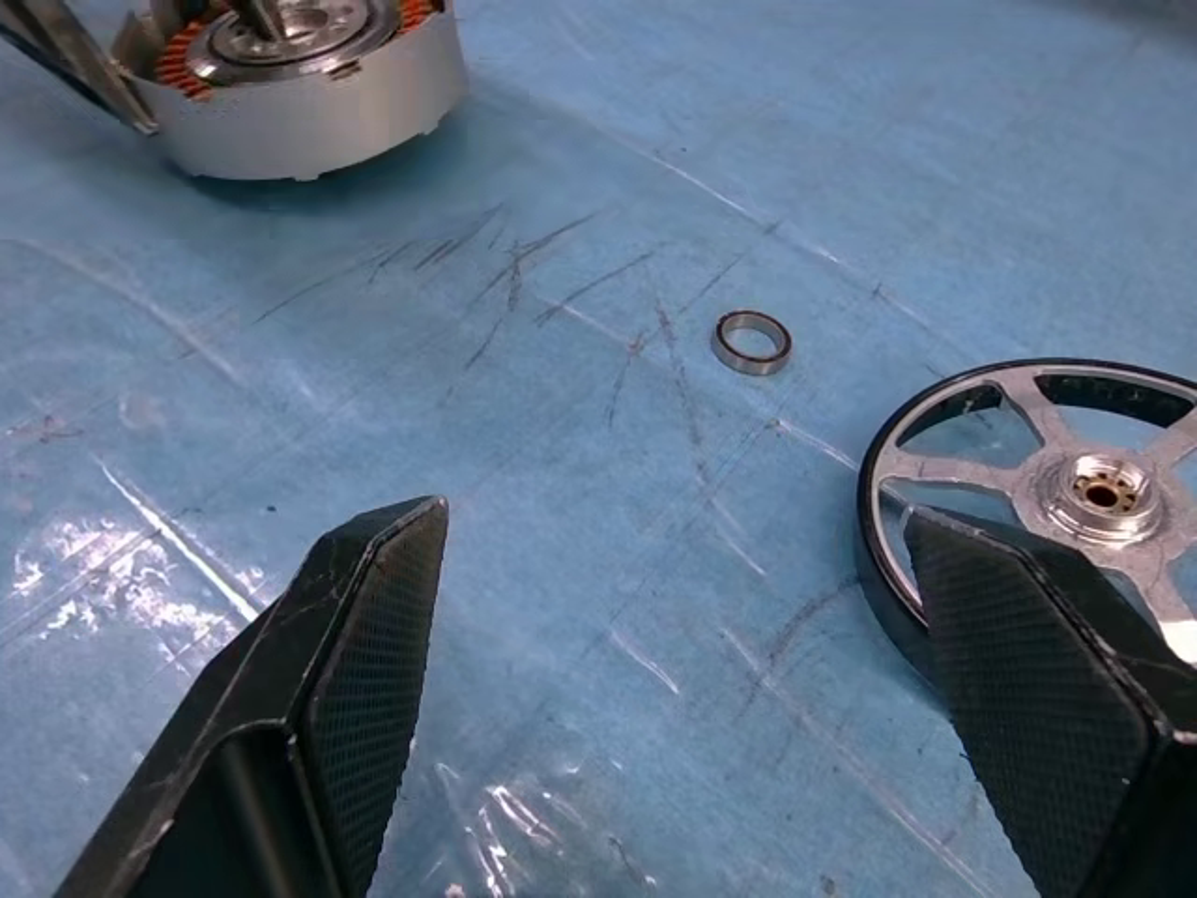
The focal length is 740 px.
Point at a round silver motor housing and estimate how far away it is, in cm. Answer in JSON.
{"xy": [309, 126], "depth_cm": 18.9}
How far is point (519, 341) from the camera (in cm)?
18.2
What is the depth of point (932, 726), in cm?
13.3
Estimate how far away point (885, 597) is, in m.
0.139
